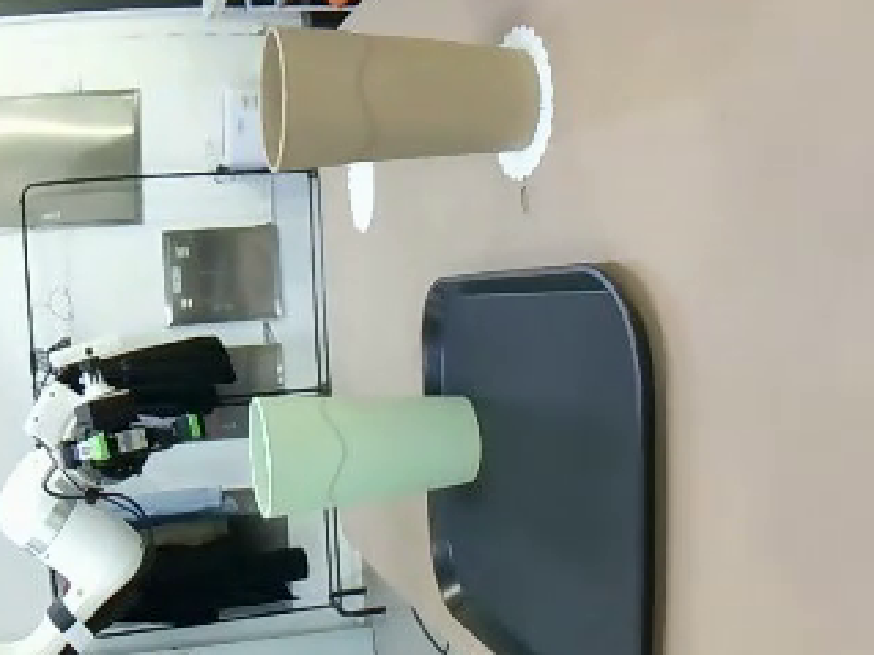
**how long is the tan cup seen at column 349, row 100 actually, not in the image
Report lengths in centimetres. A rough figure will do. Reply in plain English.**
Estimated 16 cm.

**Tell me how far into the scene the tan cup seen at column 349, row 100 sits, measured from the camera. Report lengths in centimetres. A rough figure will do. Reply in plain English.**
Roughly 53 cm.

